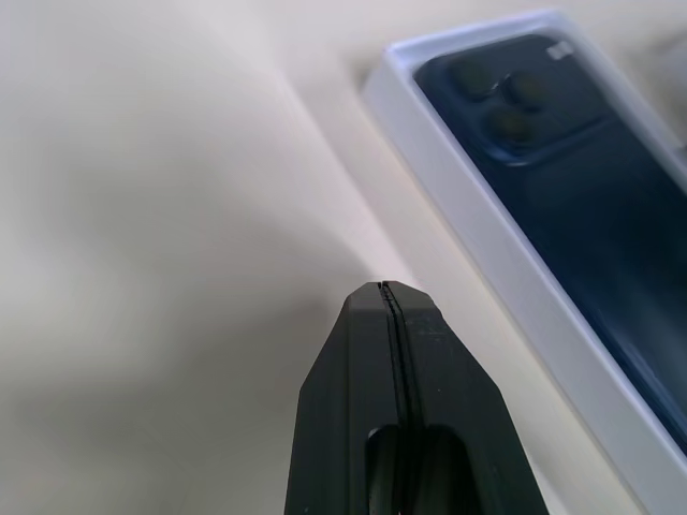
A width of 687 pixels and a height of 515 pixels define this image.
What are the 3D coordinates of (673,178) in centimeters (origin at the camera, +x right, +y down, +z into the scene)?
(11.2, -2.8, 14.2)

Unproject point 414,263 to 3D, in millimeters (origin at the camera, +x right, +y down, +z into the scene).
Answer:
(19, 1, 115)

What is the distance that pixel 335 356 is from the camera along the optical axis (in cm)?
6.8

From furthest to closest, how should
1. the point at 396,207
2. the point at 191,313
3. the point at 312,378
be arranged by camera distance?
the point at 396,207 → the point at 191,313 → the point at 312,378

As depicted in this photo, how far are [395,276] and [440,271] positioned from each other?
14 mm

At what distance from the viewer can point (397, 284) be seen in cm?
9.0

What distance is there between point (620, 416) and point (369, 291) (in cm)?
7.6

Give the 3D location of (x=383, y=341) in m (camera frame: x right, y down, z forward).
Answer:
(0.006, 0.013, 0.069)

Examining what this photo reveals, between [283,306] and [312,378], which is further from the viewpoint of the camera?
[283,306]

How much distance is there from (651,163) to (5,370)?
187mm

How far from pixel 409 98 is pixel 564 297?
0.069 meters

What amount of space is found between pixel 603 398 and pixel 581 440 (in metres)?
0.013

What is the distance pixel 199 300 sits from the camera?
0.094 m

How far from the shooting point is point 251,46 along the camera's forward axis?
0.408 ft

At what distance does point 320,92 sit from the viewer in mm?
127

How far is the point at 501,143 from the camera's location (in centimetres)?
12.1

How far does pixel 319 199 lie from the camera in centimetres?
11.4

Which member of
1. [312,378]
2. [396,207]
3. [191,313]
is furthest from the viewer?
[396,207]

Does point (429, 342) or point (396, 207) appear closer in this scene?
point (429, 342)

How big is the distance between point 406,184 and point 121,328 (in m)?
0.083

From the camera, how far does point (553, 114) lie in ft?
0.431

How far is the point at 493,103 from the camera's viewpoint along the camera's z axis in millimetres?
126

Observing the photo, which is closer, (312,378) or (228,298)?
(312,378)
